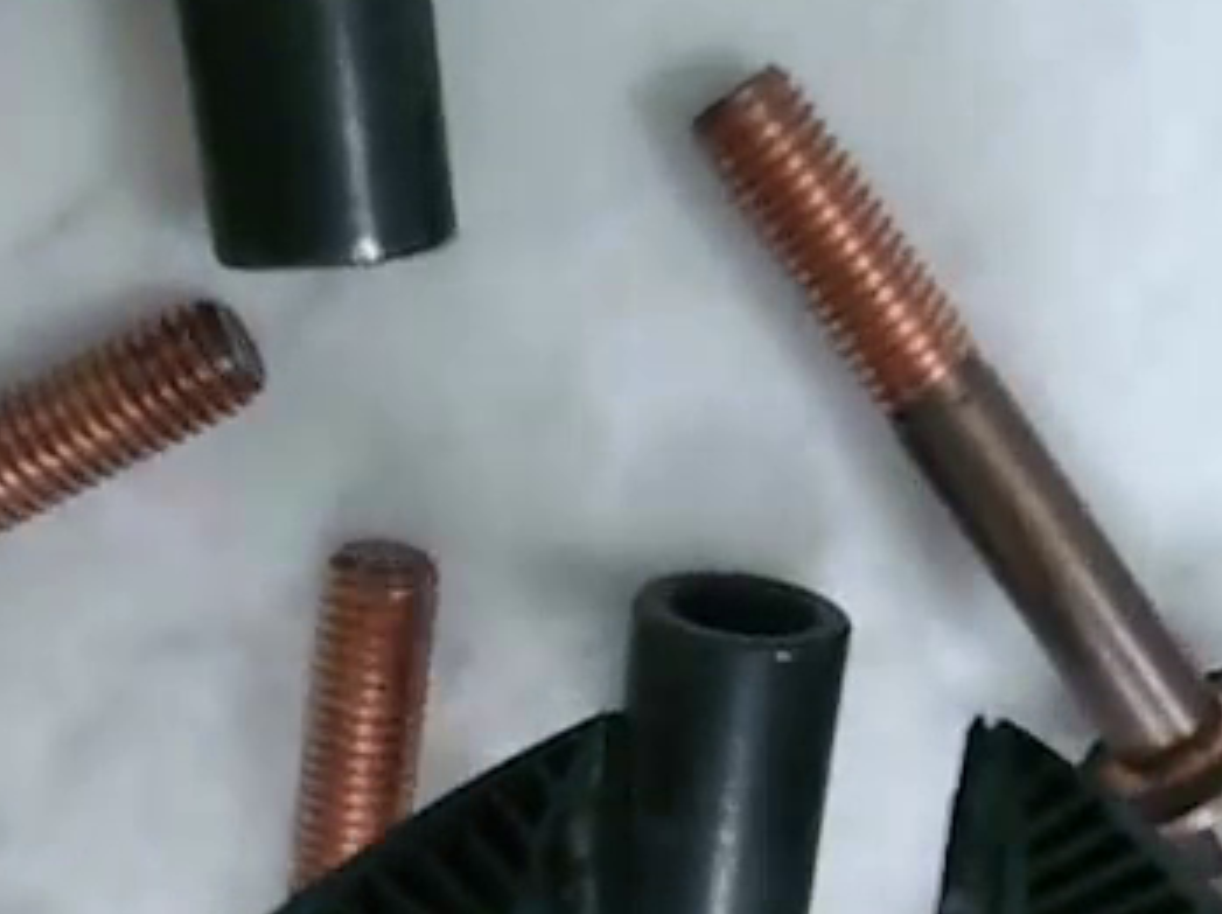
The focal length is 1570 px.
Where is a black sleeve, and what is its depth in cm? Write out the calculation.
Position in the image: (726, 793)
Opposite edges: (608, 783), (819, 814)
Size in the image = sqrt((819 - 608)**2 + (814 - 783)**2) = 213 px
Physical size ~ 1.7 cm
Distance = focal length * physical size / size in the image = 1570 * 1.7 / 213 = 12.5 cm
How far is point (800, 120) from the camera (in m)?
0.116
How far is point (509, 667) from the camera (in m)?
0.135
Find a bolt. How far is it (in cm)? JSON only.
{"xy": [992, 453], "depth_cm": 12.2}
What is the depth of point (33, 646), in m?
0.131
